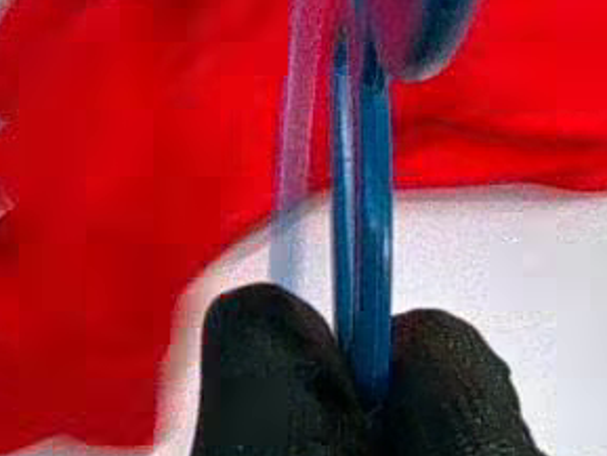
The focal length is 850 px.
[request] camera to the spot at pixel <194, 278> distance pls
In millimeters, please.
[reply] ~278 mm
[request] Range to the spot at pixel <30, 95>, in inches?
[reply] ~11.3 in
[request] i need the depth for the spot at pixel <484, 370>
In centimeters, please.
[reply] ~7.8 cm
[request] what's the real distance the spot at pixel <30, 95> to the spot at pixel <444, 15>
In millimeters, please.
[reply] ~246 mm
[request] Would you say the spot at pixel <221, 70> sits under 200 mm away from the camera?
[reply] no
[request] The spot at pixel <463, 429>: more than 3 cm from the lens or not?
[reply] yes
